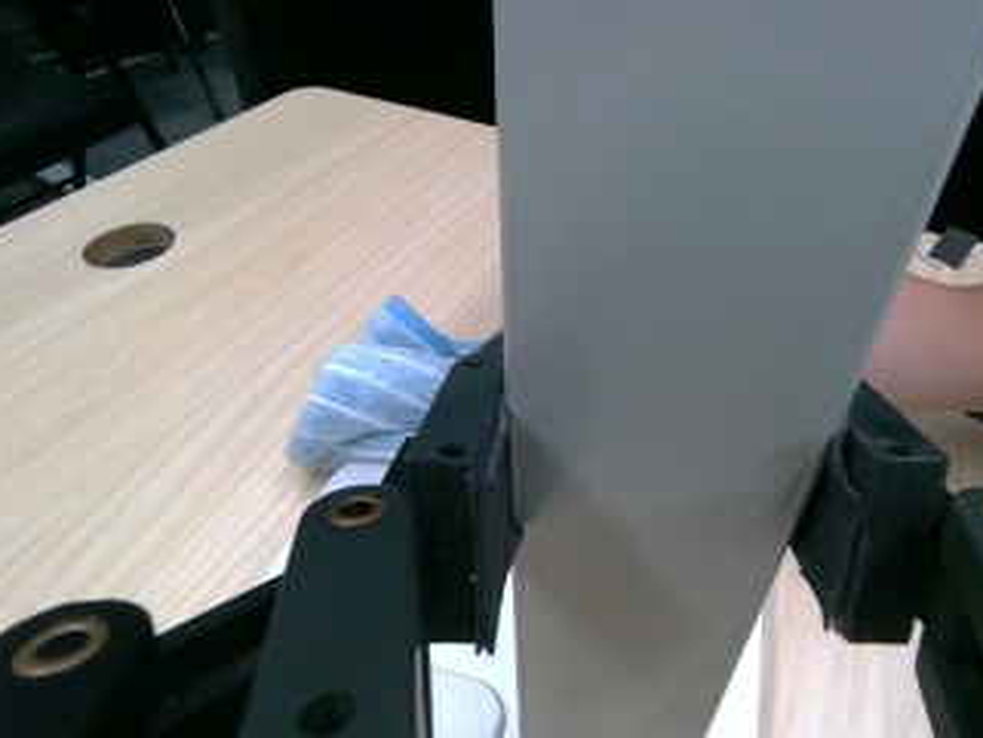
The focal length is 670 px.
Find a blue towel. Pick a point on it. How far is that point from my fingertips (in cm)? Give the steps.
Where the fingertips would meet: pixel (646, 413), depth ≈ 11.4 cm
Blue towel: pixel (385, 373), depth ≈ 26.2 cm
Forward = object depth - fingertip depth = 26.2 - 11.4 = 14.8 cm
Right of the fingertips ≈ -9.0 cm
Down from the fingertips ≈ -0.6 cm
Distance = √(forward² + right² + down²) = √(14.8² + (-9.0)² + (-0.6)²) = 17.3 cm
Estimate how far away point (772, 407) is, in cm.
7.9
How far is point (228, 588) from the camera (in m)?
0.242
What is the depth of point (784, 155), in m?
0.062
